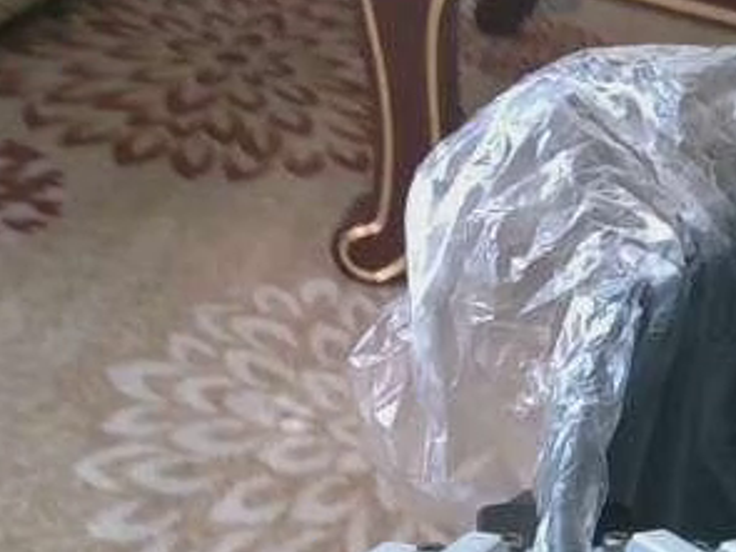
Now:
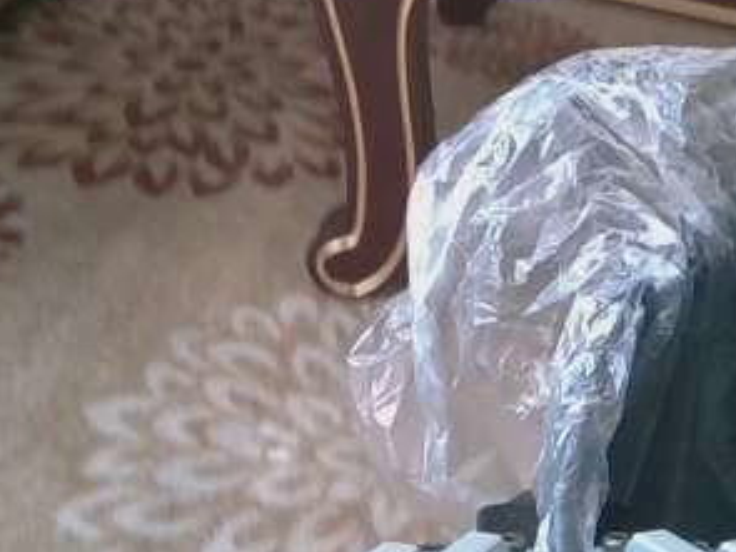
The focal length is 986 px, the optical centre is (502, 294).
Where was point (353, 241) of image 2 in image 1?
[376, 229]
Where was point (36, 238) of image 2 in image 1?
[73, 211]
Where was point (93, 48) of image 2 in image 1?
[139, 38]
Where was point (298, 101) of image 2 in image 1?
[333, 96]
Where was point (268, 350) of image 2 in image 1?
[288, 328]
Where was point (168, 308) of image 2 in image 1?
[195, 283]
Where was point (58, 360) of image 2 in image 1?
[87, 325]
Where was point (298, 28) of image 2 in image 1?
[337, 28]
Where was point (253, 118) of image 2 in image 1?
[288, 111]
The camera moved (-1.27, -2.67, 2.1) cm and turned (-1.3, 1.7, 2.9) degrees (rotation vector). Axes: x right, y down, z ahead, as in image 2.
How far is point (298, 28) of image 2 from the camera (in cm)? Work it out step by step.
Same point in image 1: (337, 28)
Lens distortion: small
Corrected for the turn = (337, 28) rotated by (1.3, -1.7, -2.9) degrees = (292, 12)
Parallax in y = 12 - 28 = -16 px
Pixels from centre = 12 - 294 = -282 px
Depth = (focal length · move down - pixels from centre · move ahead) / parallax = (986 · (-2.67) - (-282) · 2.1) / (-16) = (-2632.62 - (-592.2)) / (-16) = -2040.42 / (-16) = 127.5 cm
